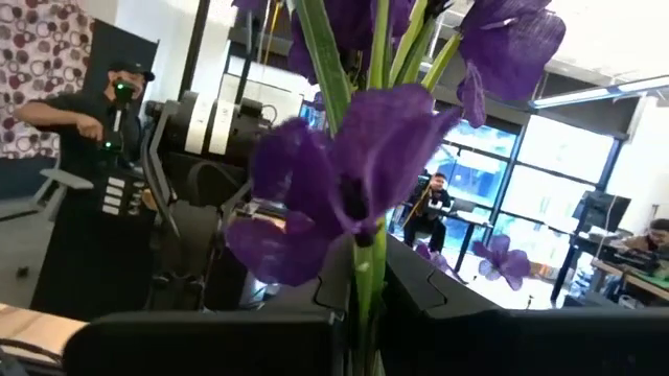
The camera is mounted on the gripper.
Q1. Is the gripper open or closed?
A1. The gripper looks nearly closed, with its dark jaws around the green stem.

Q2. Is the distance from the camera to the point at (384, 285) smaller than the distance from the camera to the point at (22, 46)? (Y/N)
A2. Y

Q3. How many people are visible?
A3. Three people are visible.

Q4. Tell me how far into the scene the purple flower at (350, 183) sits, measured from the camera. (Unit: m) Answer in a sentence.
A4. The distance between the lens and the purple flower at (350, 183) is 0.07 metres.

Q5. how far the point at (22, 46) from the point at (384, 285)
(Unit: m) Reply in plain English.
A5. Straight-line distance, the point at (22, 46) to the point at (384, 285): 3.50 metres.

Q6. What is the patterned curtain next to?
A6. The patterned curtain is next to a dark panel, behind the person in the cap.

